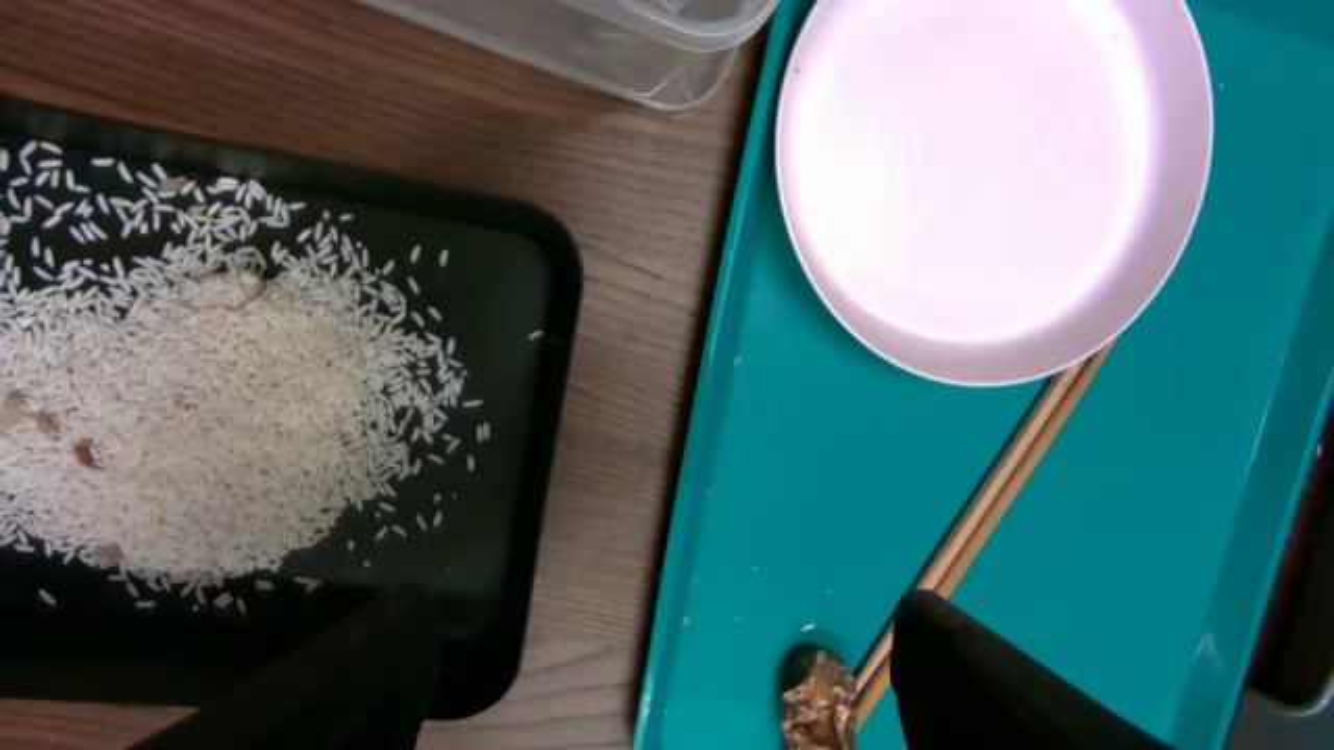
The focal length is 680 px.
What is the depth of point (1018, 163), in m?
0.283
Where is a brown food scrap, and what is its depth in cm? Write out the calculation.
Location: (818, 701)
Opposite edges: (782, 700), (853, 700)
Apparent size = 853 − 782 = 71 px
True size ≈ 3.2 cm
Distance = focal length × true size ÷ apparent size = 680 × 3.2 ÷ 71 = 30.6 cm
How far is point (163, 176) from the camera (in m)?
0.230
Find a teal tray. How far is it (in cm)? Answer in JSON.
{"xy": [841, 448], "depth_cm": 29.3}
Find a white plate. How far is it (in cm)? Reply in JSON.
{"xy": [997, 121], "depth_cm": 27.8}
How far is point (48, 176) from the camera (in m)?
0.225
